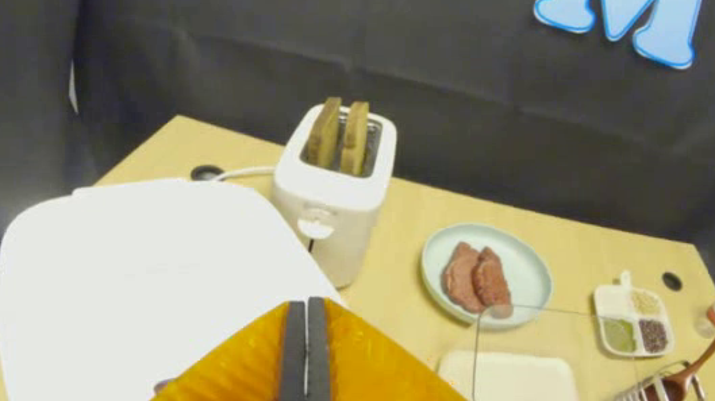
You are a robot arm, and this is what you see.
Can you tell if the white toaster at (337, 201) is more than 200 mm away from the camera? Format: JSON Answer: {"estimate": true}
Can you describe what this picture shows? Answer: A gripper reaches over a light wooden table set with a toaster holding bread, a plate of what looks like meat, and a small divided dish of seasonings, with a dark backdrop behind.
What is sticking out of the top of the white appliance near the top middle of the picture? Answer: Two slices of bread
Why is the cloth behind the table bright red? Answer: It isn't red; the backdrop is dark grey or black.
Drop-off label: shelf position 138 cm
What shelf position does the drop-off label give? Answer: 138 cm
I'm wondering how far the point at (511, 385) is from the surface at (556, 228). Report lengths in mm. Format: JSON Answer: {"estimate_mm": 439}
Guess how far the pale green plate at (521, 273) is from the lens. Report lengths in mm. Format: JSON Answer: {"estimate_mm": 687}
